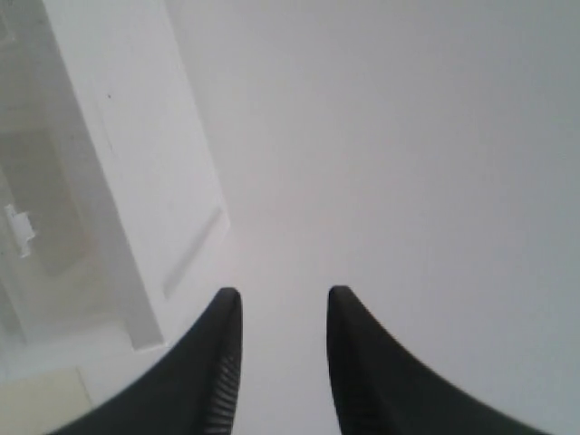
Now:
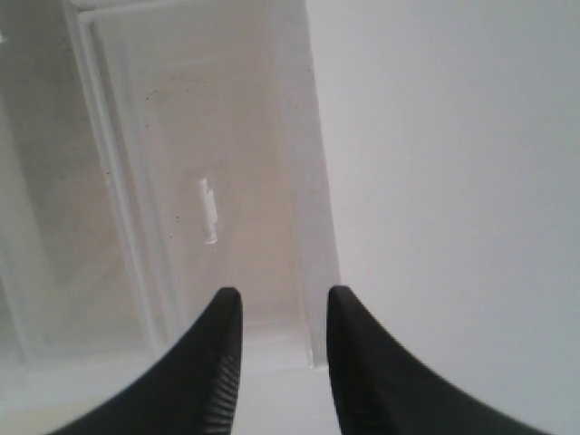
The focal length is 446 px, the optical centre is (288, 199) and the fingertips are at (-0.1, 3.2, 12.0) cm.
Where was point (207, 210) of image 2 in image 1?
[16, 230]
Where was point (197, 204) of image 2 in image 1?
[7, 226]
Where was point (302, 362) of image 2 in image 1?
[125, 346]
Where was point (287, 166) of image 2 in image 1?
[74, 186]
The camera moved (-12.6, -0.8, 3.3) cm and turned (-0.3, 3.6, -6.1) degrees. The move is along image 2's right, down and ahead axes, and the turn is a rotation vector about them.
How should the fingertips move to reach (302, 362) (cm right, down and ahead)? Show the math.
Match in image 1: (125, 346)
Lens distortion: small
Without the rotation = (125, 346) rotated by (0.3, -3.6, 6.1) degrees = (78, 327)
Parallax in x = 78 - 302 = -224 px
Pixels from centre = 78 - 288 = -210 px
Depth = (focal length · move right - pixels from centre · move ahead) / parallax = (446 · (-12.6) - (-210) · 3.3) / (-224) = (-5619.6 - (-693)) / (-224) = -4926.6 / (-224) = 22.0 cm
Right of the camera = (x - centre x) · depth / focal length = (302 - 288) · 22.0 / 446 = 0.7 cm
Down from the camera = (y - centre y) · depth / focal length = (362 - 199) · 22.0 / 446 = 8.0 cm
From the fingertips = (right, down, depth) - fingertips = (0.7, 8.0, 22.0) - (-0.1, 3.2, 12.0) = (0.8, 4.8, 10.0) cm
Would the fingertips close on that exact spot? no
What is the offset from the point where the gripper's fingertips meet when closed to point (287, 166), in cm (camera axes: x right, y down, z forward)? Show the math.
Match in image 1: (74, 186)
Lens distortion: small
Without the rotation = (74, 186) rotated by (0.3, -3.6, 6.1) degrees = (41, 158)
Parallax in x = 41 - 287 = -246 px
Pixels from centre = 41 - 288 = -247 px
Depth = (focal length · move right - pixels from centre · move ahead) / parallax = (446 · (-12.6) - (-247) · 3.3) / (-246) = (-5619.6 - (-815.1)) / (-246) = -4804.5 / (-246) = 19.5 cm
Right of the camera = (x - centre x) · depth / focal length = (287 - 288) · 19.5 / 446 = 0.0 cm
Down from the camera = (y - centre y) · depth / focal length = (166 - 199) · 19.5 / 446 = -1.4 cm
From the fingertips = (right, down, depth) - fingertips = (0.0, -1.4, 19.5) - (-0.1, 3.2, 12.0) = (0.1, -4.6, 7.5) cm
Would the fingertips close on that exact spot? no
